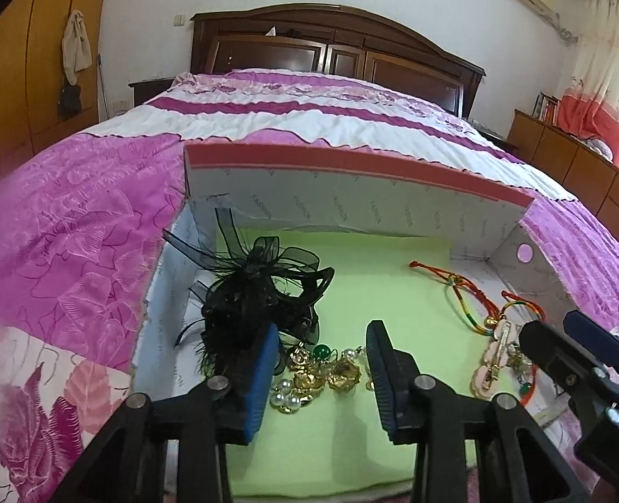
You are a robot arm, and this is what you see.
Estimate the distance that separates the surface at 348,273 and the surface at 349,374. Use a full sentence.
Between the surface at 348,273 and the surface at 349,374, the distance is 3.2 in.
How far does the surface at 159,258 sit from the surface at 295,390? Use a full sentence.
Between the surface at 295,390 and the surface at 159,258, the distance is 3.7 in.
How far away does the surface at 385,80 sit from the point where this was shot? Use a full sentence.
The distance from the camera to the surface at 385,80 comes out to 59.0 in.
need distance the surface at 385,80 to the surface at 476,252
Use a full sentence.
The surface at 476,252 lies at a distance from the surface at 385,80 of about 67.5 in.
